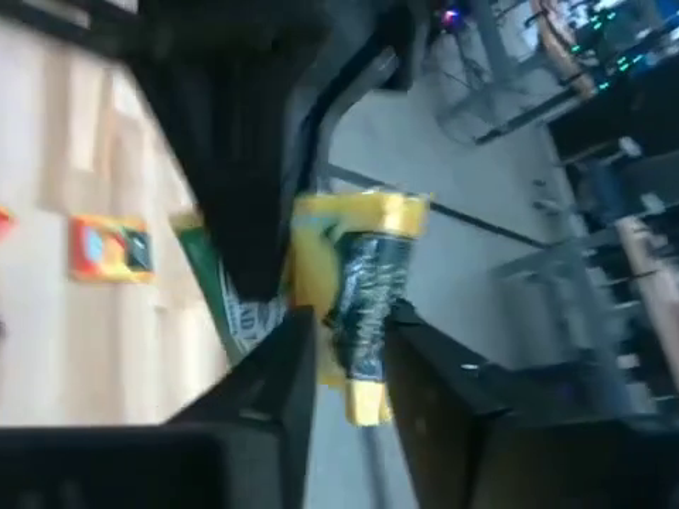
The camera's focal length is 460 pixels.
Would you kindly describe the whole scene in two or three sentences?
The view is a blurry close-up past a black gripper, which has a yellow and green packet between its fingers. On the left is a pale, wood-toned surface with a colourful packet lying on it. Behind and to the right are a grey floor, metal framework and some small green lights.
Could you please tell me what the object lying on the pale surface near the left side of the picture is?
A small red and yellow packet
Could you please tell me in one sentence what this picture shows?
A black robotic gripper is holding up a shiny yellow and dark green packet, with a pale surface on the left and a grey floor behind it.
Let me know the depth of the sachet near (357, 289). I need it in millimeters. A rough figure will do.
Approx. 115mm.
